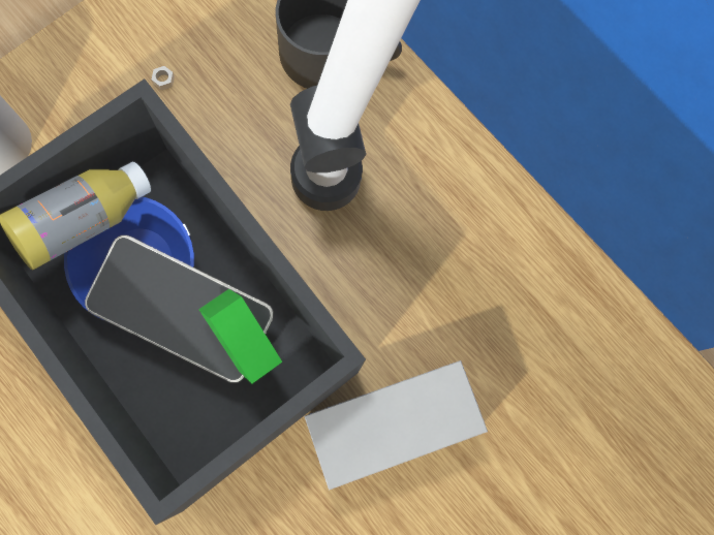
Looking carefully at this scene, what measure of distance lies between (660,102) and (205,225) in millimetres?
632

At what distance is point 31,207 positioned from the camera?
62.4 centimetres

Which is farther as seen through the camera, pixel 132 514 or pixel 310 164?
pixel 132 514

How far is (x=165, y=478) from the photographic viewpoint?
26.04 inches

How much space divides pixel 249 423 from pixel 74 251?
0.221m

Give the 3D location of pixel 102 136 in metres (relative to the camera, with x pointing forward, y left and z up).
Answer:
(0.666, 0.217, 0.112)

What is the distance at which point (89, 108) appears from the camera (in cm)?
77.5

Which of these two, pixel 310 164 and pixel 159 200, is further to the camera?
pixel 159 200

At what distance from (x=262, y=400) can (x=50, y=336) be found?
19.5 cm

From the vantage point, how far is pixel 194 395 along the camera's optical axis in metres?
0.716

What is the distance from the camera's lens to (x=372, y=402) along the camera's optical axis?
2.198ft

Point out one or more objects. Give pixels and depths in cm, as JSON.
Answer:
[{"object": "nut", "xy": [161, 72], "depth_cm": 78.3}, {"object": "box", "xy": [395, 425], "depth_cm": 66.7}, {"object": "phone", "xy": [165, 304], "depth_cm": 68.1}, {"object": "block", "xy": [241, 335], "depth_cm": 63.6}]

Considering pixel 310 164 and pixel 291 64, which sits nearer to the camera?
pixel 310 164

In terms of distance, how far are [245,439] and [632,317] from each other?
1.297 ft

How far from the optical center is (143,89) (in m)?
0.655

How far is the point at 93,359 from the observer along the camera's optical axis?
71.8 centimetres

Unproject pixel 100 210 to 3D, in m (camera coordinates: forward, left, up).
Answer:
(0.643, 0.211, 0.047)

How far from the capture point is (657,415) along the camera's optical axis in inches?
29.00
